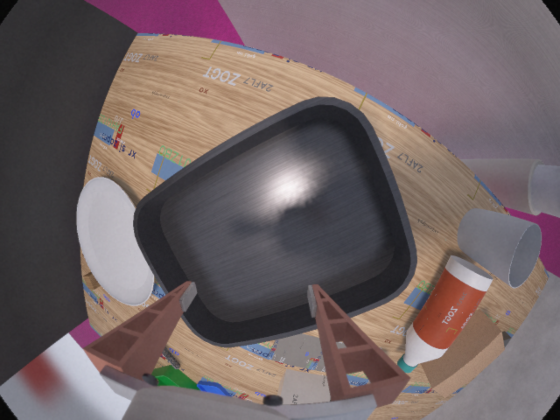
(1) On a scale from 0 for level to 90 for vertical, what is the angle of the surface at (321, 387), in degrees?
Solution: 76
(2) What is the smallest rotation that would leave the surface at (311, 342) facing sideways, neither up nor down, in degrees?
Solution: 81
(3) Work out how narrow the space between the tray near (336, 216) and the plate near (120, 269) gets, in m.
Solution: 0.013
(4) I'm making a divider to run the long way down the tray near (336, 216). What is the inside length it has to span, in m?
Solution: 0.251
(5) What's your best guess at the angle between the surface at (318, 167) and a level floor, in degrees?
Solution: 0
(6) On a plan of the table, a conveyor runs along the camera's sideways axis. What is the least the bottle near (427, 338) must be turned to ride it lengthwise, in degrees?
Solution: 73
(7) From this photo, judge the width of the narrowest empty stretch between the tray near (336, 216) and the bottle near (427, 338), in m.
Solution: 0.064
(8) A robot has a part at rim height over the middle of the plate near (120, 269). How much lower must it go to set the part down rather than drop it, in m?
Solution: 0.016
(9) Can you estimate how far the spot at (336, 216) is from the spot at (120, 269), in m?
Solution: 0.351
